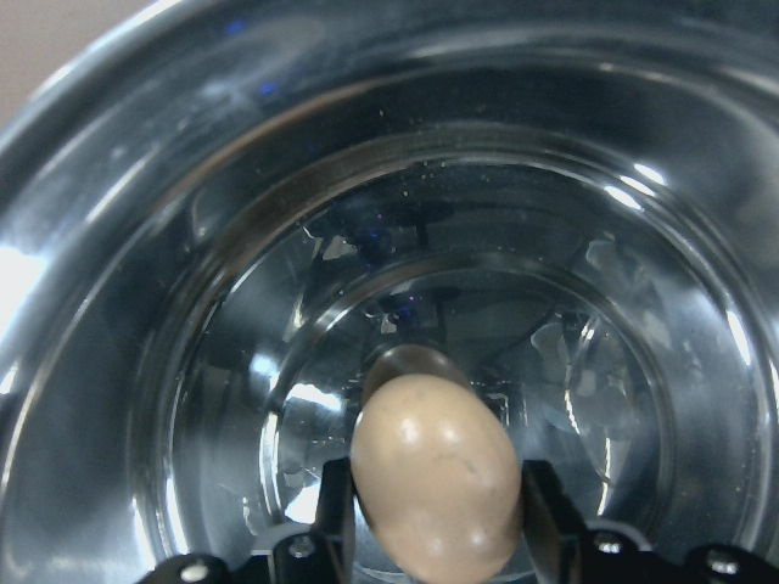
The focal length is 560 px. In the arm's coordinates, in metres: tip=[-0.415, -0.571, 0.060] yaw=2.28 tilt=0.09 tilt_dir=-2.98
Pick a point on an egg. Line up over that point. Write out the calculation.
Egg: at (436, 475)
Spot straight below the gripper: (436, 496)
Offset right in the image ≈ -0.003 m
Offset up in the image ≈ 0.015 m
Image right, in the arm's axes = (cos(yaw), sin(yaw)) = (cos(2.28), sin(2.28)) = (-0.651, 0.759)
Image up, in the arm's axes = (-sin(yaw), cos(yaw)) = (-0.759, -0.651)
Move = offset right · image right + offset up · image up = -0.003 · (-0.651, 0.759) + 0.015 · (-0.759, -0.651) = (-0.009, -0.012) m
New position = tip + move = (-0.415, -0.571) + (-0.009, -0.012) = (-0.424, -0.583) m
Length of the move = √((-0.009)² + (-0.012)²) = 0.015 m
Lined up already (within 0.02 m)? 0.015 < 0.02, so yes
